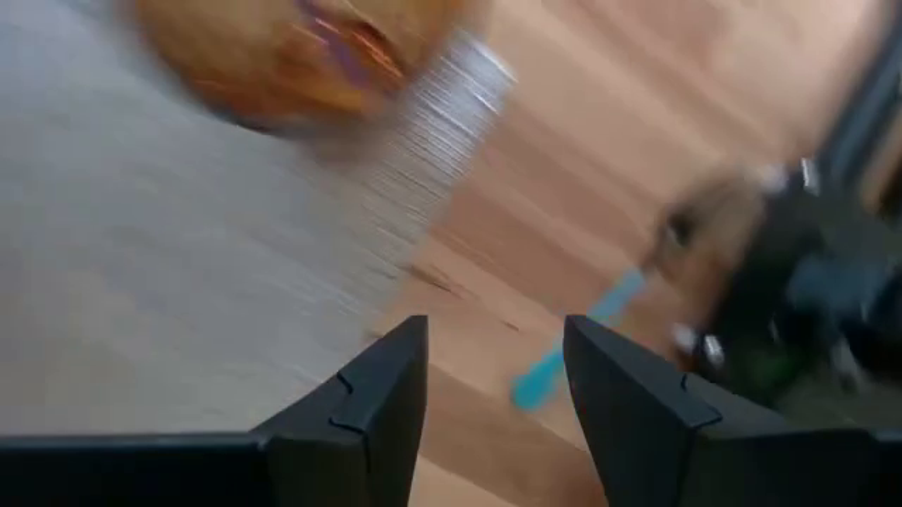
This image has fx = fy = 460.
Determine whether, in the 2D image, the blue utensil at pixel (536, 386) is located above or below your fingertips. Below.
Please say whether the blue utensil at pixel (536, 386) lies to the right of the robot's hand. Yes.
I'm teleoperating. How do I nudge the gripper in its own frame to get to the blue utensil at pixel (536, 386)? Right by 31 millimetres / down by 95 millimetres / forward by 106 millimetres.
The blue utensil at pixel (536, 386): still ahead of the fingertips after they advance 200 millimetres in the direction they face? No.
